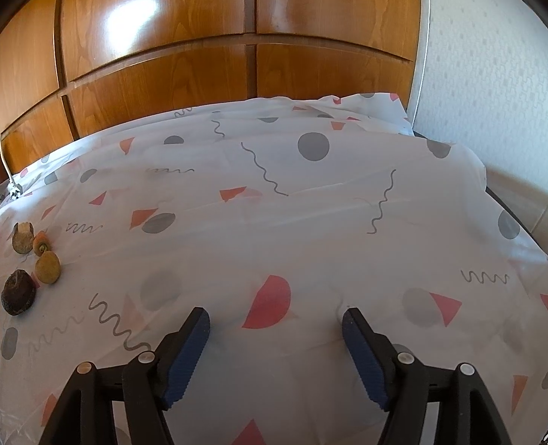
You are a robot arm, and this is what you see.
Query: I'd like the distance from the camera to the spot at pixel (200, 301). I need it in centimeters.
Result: 12.1 centimeters.
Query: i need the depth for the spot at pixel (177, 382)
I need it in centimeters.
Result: 6.1 centimeters.
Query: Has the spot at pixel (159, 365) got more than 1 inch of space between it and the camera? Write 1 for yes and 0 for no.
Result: 1
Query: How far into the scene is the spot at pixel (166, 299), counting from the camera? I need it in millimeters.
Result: 121 millimeters.
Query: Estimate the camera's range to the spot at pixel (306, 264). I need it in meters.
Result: 0.142 meters.
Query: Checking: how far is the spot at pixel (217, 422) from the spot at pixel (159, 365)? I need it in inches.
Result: 1.6 inches.
